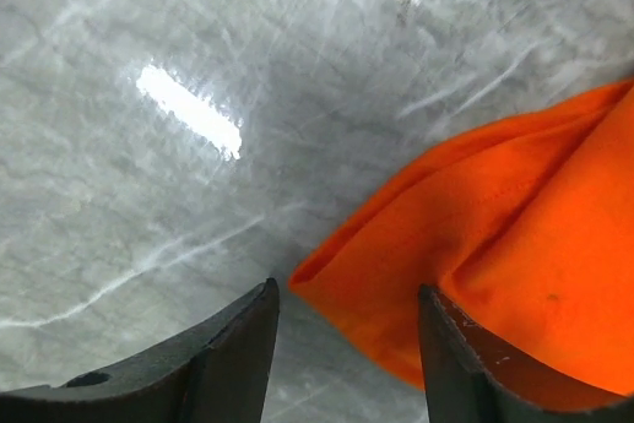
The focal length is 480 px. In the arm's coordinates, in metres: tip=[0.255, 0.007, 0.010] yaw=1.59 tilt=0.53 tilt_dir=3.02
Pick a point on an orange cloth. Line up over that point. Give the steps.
Orange cloth: pixel (589, 224)
Spot straight below the gripper: (345, 292)
Gap right in the picture: about 0.072 m
Gap up in the picture: about 0.023 m
Picture right, in the arm's axes = (cos(yaw), sin(yaw)) = (cos(1.59), sin(1.59)) = (-0.019, 1.000)
Picture up, in the arm's axes = (-sin(yaw), cos(yaw)) = (-1.000, -0.019)
Move = gap right * picture right + gap up * picture up = 0.072 * (-0.019, 1.000) + 0.023 * (-1.000, -0.019) = (-0.024, 0.072) m
New position = tip + move = (0.255, 0.007) + (-0.024, 0.072) = (0.231, 0.079) m
Distance to move = sqrt((-0.024)^2 + 0.072^2) = 0.076 m
Lined up to begin with (within 0.02 m)? 0.076 >= 0.02, so no
